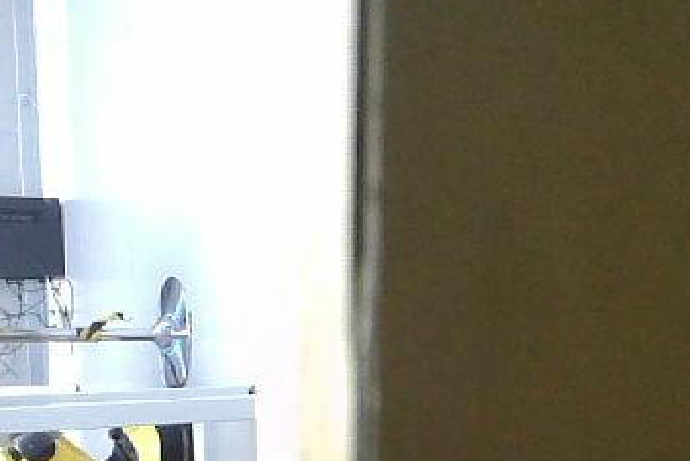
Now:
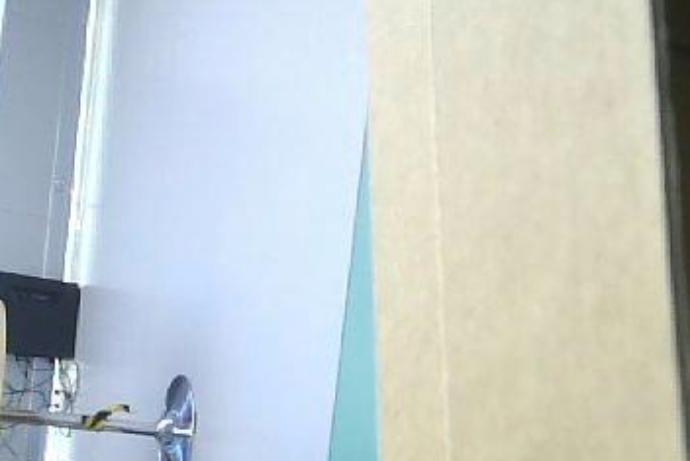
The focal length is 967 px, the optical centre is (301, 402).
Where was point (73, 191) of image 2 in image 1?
[40, 104]
